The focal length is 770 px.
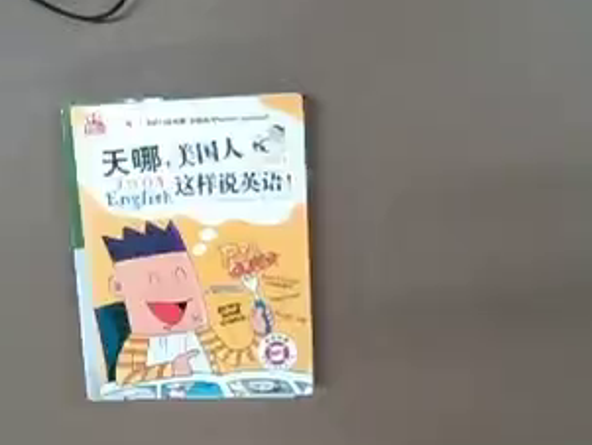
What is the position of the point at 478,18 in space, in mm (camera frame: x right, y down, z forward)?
(138, -153, 594)

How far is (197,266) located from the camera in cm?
59.8

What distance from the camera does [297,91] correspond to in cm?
60.2

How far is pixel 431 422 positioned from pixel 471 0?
0.338m

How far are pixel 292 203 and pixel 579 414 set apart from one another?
0.303 metres

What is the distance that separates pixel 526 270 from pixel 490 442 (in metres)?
0.150

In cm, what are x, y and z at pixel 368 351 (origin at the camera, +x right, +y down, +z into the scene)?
(6.0, 10.7, 62.9)

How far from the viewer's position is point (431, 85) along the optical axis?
60.1 centimetres

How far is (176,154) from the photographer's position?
23.02 inches

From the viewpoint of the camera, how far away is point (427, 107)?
1.978 feet

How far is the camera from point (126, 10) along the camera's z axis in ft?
1.958

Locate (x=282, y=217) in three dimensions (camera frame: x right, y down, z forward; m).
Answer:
(-0.011, -0.003, 0.592)

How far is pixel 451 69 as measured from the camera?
1.966 ft

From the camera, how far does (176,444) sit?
64.1 cm

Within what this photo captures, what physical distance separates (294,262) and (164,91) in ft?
0.548

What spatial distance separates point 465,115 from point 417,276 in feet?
0.433

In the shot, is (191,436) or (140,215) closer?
(140,215)

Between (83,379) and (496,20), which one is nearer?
(496,20)

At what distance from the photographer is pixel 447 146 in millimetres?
607

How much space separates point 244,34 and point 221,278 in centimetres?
18.8
